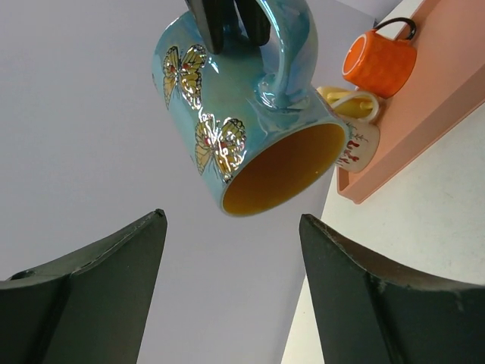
Input: To help someone find the blue ceramic mug, should I tell them to look right of the beige cup in the image?
a) no
b) yes
Output: a)
Input: Two claims: the blue ceramic mug is to the left of the beige cup, or the blue ceramic mug is to the right of the beige cup, from the camera's view. Which direction appears in the true claim: right or left?
a) right
b) left
Output: b)
